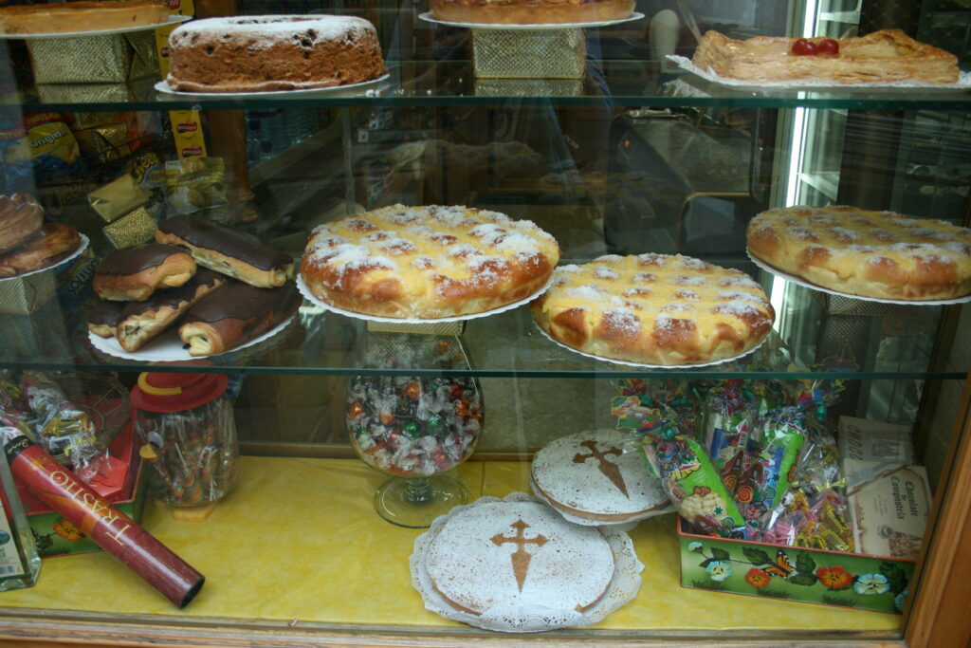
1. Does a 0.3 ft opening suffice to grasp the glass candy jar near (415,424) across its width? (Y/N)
N
